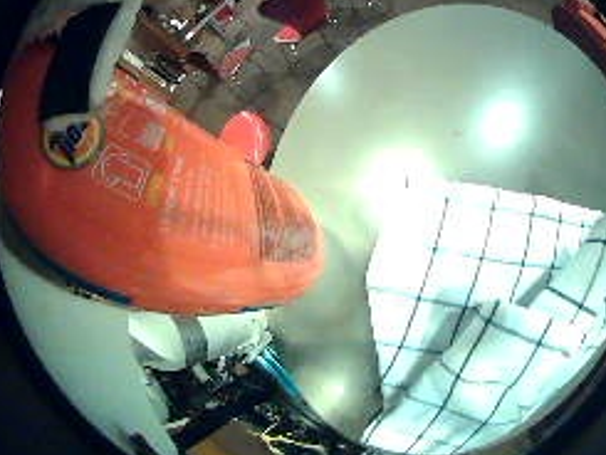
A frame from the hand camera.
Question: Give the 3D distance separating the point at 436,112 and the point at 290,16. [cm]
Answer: 117.0 cm

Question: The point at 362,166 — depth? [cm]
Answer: 22.9 cm

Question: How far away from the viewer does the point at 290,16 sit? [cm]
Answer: 62.9 cm

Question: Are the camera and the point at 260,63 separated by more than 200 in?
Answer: no

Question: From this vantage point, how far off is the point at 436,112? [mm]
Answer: 179 mm

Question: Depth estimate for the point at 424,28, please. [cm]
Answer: 17.6 cm

